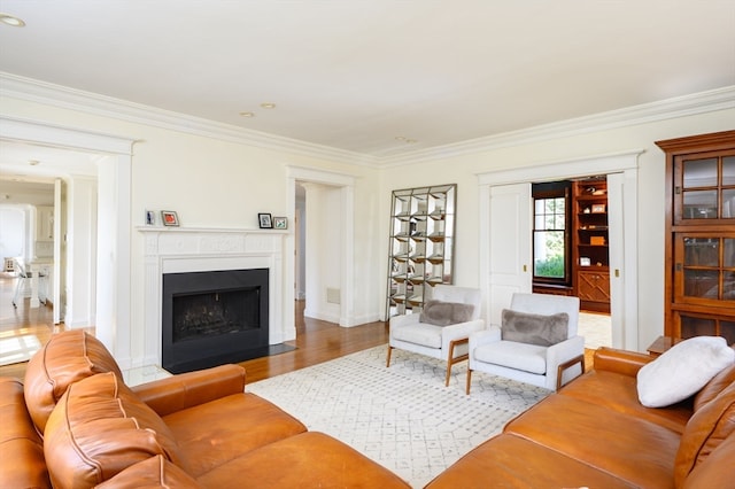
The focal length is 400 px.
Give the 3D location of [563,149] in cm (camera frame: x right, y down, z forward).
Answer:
(230, -111, 474)

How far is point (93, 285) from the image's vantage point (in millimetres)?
6211

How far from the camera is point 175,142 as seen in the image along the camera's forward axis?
443 cm

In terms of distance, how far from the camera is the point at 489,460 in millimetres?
1591

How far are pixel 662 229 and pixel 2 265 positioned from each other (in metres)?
20.3

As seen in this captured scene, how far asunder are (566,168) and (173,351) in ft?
15.9

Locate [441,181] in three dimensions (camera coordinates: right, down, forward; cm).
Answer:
(108, -92, 592)

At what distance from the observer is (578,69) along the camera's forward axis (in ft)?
10.6

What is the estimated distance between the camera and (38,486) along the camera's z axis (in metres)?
0.97

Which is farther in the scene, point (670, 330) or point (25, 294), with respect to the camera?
point (25, 294)

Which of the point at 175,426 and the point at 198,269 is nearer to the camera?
the point at 175,426

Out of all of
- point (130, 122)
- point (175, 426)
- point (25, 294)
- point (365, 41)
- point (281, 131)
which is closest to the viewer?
point (175, 426)

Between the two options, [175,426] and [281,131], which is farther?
[281,131]

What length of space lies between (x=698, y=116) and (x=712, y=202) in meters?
1.00

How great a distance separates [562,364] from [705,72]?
8.67ft

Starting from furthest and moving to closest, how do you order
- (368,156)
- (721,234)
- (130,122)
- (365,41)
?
(368,156), (130,122), (721,234), (365,41)

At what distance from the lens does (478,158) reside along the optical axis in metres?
5.51

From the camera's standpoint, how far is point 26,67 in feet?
10.5

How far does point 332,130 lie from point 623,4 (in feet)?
10.6

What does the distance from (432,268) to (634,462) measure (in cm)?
439

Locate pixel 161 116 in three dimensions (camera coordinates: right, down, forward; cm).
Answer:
(-217, -135, 427)

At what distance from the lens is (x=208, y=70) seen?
10.7 ft

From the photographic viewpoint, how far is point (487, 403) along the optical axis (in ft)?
10.9
